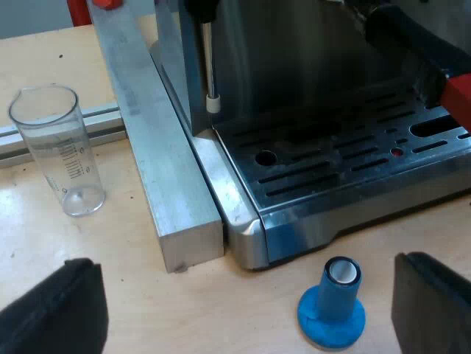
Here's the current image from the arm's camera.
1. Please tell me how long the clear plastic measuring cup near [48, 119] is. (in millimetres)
120 mm
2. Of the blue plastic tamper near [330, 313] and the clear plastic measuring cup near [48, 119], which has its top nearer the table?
The blue plastic tamper
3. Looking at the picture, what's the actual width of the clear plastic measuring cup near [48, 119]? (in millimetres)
45 mm
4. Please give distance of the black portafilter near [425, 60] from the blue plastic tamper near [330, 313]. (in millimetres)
179 mm
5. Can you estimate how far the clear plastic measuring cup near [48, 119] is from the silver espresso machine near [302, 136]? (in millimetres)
221 mm
